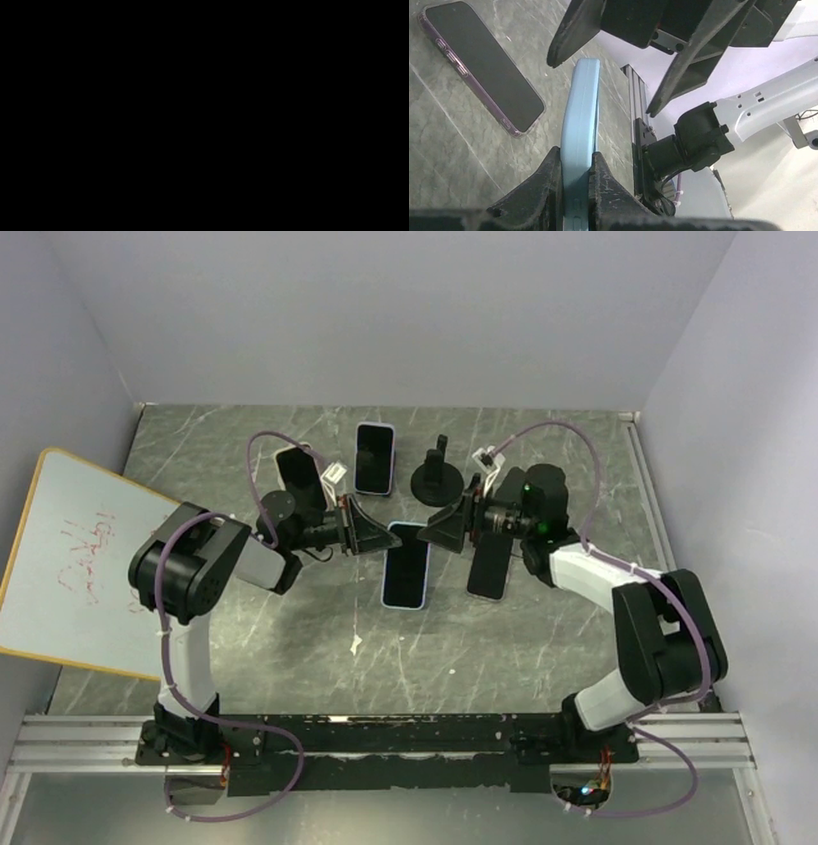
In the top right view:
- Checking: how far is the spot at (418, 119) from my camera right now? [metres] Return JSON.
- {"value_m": 0.227}
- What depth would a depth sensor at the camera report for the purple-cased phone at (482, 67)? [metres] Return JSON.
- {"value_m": 0.298}
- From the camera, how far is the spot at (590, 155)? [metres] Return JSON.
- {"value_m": 0.110}
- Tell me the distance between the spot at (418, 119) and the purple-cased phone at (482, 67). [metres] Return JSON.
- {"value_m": 0.090}
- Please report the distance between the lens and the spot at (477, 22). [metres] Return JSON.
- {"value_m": 0.323}
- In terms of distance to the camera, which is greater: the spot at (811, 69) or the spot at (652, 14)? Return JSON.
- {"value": "spot at (811, 69)"}
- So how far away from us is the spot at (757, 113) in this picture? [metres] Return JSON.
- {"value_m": 0.465}
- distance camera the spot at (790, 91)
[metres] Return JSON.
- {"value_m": 0.448}
